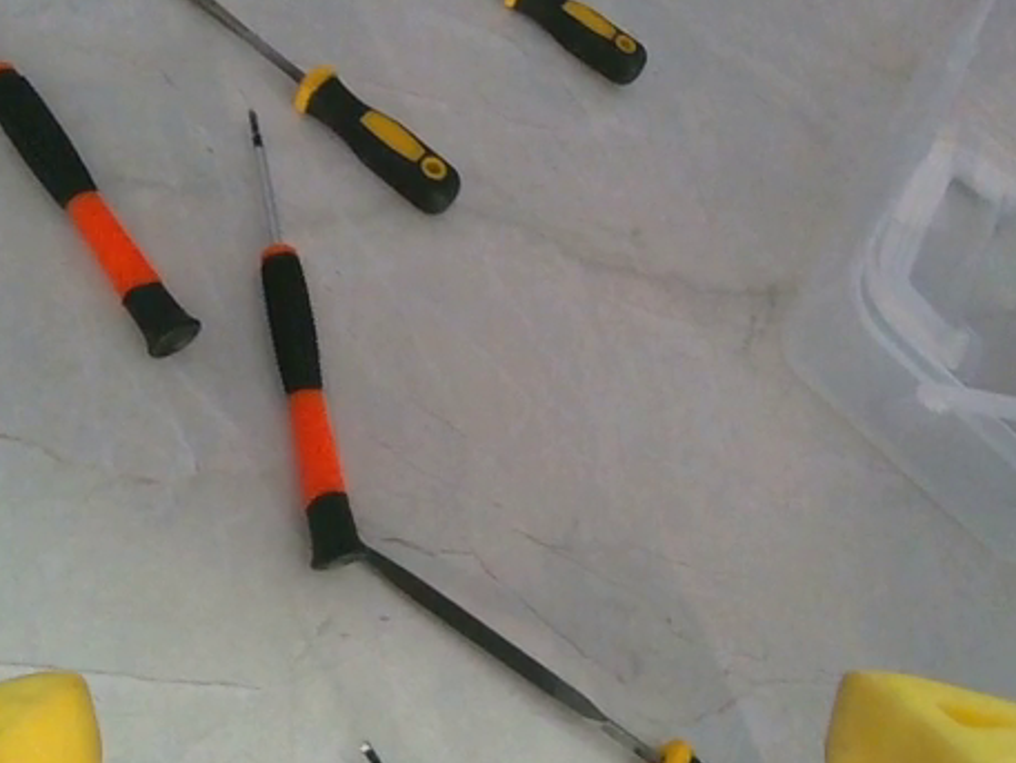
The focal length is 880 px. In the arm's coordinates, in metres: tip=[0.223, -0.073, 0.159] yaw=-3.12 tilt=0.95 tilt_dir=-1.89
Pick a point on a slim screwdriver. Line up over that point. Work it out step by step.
Slim screwdriver: at (21, 112)
Spot straight below the gripper: (218, 757)
Error right in the image ≈ -0.072 m
Error up in the image ≈ 0.164 m
Image right, in the arm's axes = (cos(yaw), sin(yaw)) = (cos(-3.12), sin(-3.12)) = (-1.000, -0.022)
Image up, in the arm's axes = (-sin(yaw), cos(yaw)) = (0.022, -1.000)
Move = error right × image right + error up × image up = -0.072 × (-1.000, -0.022) + 0.164 × (0.022, -1.000) = (0.076, -0.162) m
Target = tip + move = (0.223, -0.073) + (0.076, -0.162) = (0.299, -0.235) m
Length of the move = √(0.076² + (-0.162)²) = 0.179 m
Already lined up (within 0.02 m)? 0.179 ≥ 0.02, so no
